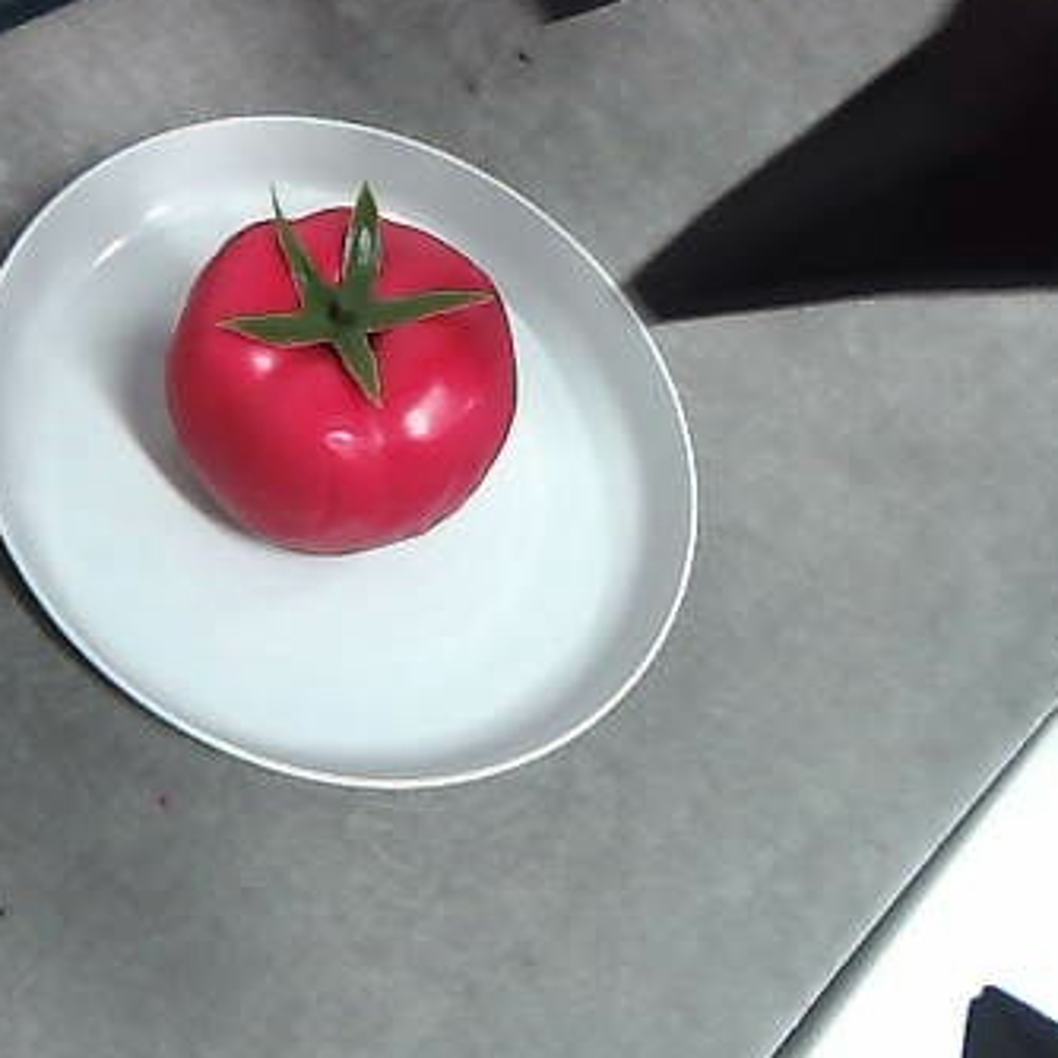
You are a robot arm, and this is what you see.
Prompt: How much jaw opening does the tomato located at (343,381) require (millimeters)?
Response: 76

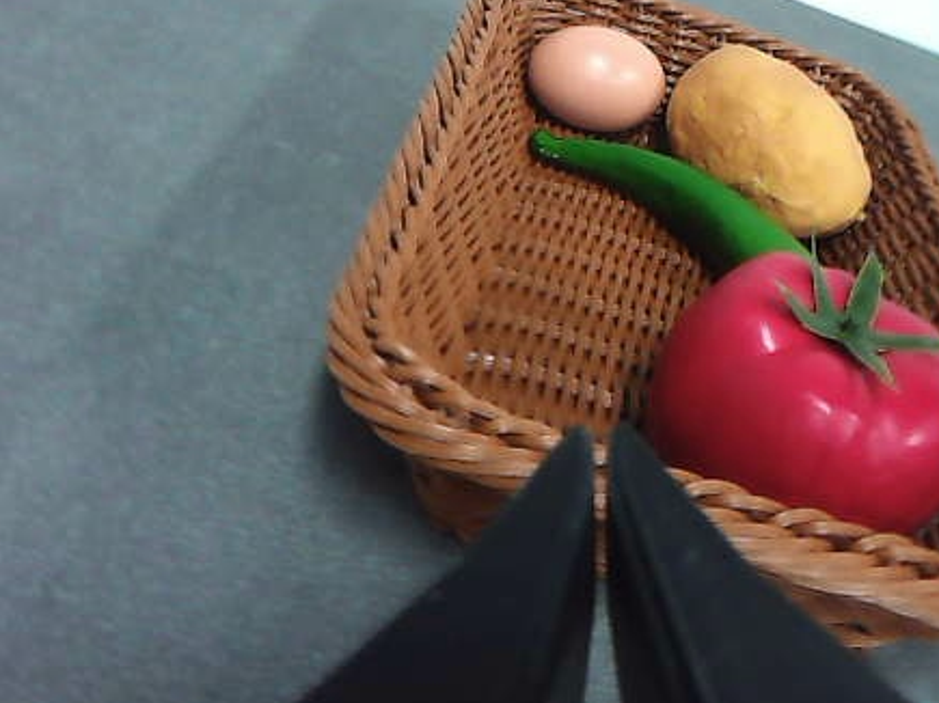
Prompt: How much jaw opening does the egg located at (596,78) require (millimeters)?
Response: 58

